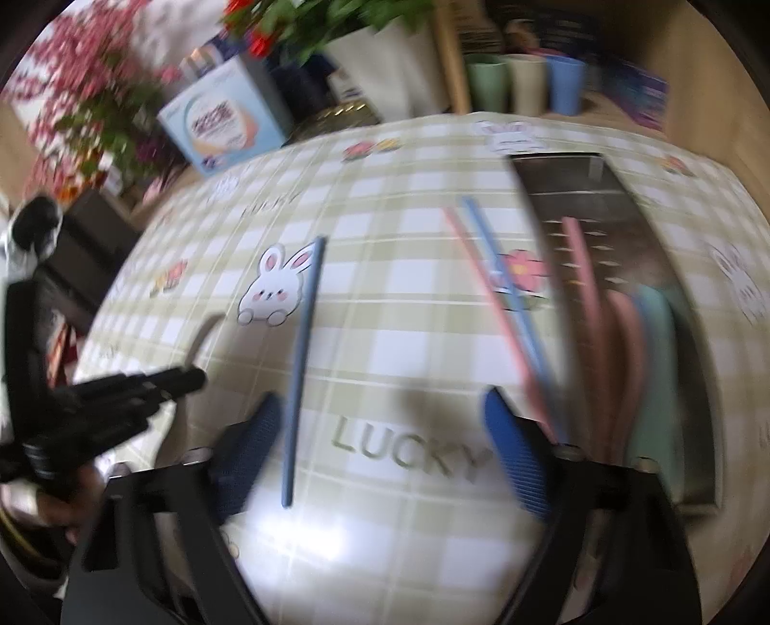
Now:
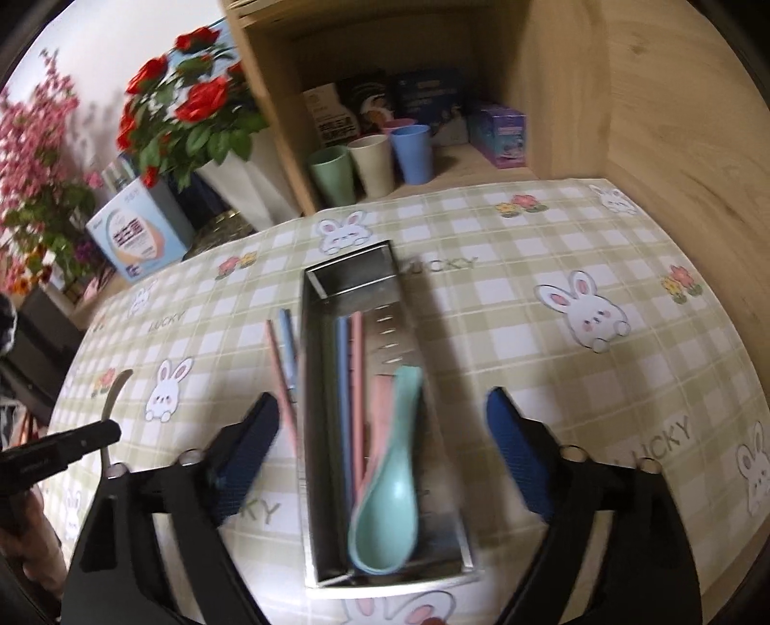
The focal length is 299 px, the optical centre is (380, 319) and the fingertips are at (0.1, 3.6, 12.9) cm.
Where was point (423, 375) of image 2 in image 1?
[677, 300]
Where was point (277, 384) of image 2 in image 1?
[479, 284]
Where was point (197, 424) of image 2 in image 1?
[335, 329]
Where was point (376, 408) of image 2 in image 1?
[627, 325]
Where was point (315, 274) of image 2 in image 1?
[519, 164]
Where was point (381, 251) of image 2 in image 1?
[589, 162]
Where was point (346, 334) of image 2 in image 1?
[568, 237]
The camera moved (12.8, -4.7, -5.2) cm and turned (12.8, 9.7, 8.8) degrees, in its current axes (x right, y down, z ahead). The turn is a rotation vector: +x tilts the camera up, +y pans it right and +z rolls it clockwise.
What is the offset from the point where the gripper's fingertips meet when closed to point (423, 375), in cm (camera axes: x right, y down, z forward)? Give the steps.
Match in image 1: (677, 300)
Lens distortion: too large to triangulate
Depth ~ 18.8 cm
Right of the camera = (x - centre x) * depth / focal length = (423 - 380) * 18.8 / 299 = 2.7 cm
Down from the camera = (y - centre y) * depth / focal length = (375 - 319) * 18.8 / 299 = 3.5 cm
From the fingertips = (right, down, depth) - fingertips = (2.7, 3.5, 18.8) - (0.1, 3.6, 12.9) = (2.6, -0.1, 5.9) cm
If I closed now, would that point be between the fingertips? no
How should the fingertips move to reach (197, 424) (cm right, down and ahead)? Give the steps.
Match in image 1: (335, 329)
Lens distortion: too large to triangulate
Depth ~ 25.0 cm
Right of the camera ~ -18.8 cm
Down from the camera ~ 10.8 cm
From the fingertips = (right, down, depth) - fingertips = (-18.8, 10.8, 25.0) - (0.1, 3.6, 12.9) = (-18.9, 7.2, 12.1) cm
If I closed now, would that point be between the fingertips? no
